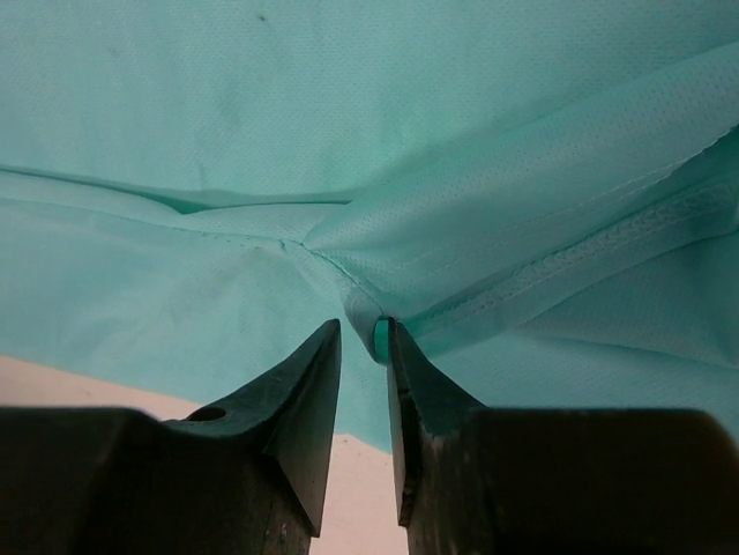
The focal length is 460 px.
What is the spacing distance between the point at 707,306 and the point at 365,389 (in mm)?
125

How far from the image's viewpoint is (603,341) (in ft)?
0.49

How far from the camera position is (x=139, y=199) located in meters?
0.18

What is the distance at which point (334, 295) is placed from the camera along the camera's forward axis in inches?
6.62

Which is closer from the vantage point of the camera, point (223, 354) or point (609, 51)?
point (609, 51)

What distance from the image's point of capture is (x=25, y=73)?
0.18 metres

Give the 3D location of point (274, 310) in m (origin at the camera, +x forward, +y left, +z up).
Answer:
(0.187, 0.043, -0.014)

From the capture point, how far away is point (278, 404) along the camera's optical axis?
0.08m

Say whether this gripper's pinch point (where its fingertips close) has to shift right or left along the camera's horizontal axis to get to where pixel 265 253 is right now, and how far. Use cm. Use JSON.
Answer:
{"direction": "left", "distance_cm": 3.9}

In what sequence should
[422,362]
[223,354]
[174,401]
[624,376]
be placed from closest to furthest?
1. [422,362]
2. [624,376]
3. [223,354]
4. [174,401]

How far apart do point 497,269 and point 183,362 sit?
155 millimetres

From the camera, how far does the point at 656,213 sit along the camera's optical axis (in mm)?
130

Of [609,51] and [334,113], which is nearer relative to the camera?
[609,51]

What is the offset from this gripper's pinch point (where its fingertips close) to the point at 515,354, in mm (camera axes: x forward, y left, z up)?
(13, -54, -10)

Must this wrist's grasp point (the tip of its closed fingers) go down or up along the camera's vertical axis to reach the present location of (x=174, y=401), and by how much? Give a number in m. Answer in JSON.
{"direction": "down", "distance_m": 0.046}

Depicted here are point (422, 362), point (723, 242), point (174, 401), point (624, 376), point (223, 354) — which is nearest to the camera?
point (422, 362)

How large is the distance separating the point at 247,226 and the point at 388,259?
56 mm

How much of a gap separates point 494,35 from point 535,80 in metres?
0.02

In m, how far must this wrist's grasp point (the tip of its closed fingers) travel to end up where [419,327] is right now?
0.02

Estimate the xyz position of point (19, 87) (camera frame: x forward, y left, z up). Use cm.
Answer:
(18.2, 14.6, 7.6)

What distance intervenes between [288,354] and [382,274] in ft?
0.21

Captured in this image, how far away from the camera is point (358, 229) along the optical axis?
0.472 feet

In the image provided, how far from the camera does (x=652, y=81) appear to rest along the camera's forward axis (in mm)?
106

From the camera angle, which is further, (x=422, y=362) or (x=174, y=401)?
(x=174, y=401)

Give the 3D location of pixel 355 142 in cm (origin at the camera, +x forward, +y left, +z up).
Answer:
(15.2, 0.8, 4.4)

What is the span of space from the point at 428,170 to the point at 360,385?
101mm

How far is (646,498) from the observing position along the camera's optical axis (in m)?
0.03
